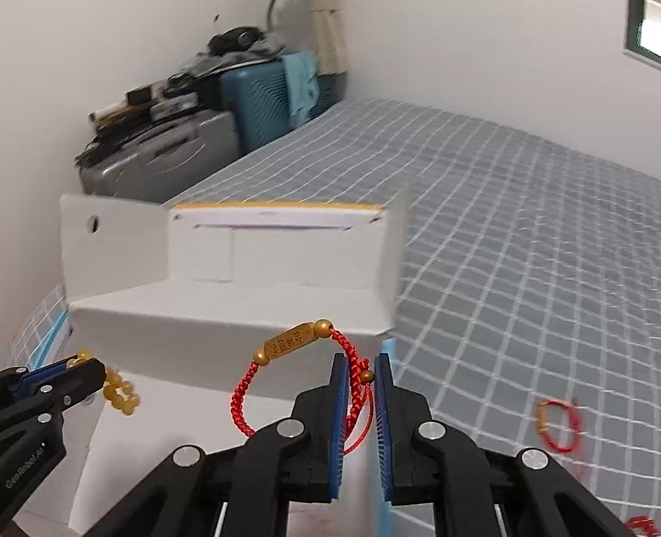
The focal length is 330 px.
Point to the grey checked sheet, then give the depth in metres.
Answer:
[545, 234], 0.545 metres

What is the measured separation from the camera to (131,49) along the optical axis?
27.11 inches

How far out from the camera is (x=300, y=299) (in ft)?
1.428

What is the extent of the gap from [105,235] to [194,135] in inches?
21.69

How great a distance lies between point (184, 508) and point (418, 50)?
1.225 meters

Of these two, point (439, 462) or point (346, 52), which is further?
point (346, 52)

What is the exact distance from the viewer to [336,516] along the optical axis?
8.92 inches

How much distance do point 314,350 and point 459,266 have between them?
0.317 metres

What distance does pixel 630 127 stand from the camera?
63.2 cm

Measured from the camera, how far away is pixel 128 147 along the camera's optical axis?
0.695 meters

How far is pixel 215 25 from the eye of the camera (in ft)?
2.837

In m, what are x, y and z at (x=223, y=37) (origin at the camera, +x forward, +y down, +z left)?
(0.832, -0.729, 0.358)

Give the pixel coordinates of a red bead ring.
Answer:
(645, 529)

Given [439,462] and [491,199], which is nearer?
[439,462]

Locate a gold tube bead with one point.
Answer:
[291,345]

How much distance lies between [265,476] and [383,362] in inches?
2.54

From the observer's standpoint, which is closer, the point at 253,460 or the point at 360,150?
the point at 253,460

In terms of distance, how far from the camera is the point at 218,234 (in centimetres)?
47.8

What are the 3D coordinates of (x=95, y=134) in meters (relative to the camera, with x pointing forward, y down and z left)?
(0.693, -0.368, 0.652)

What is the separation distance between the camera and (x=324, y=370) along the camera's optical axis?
27.6cm
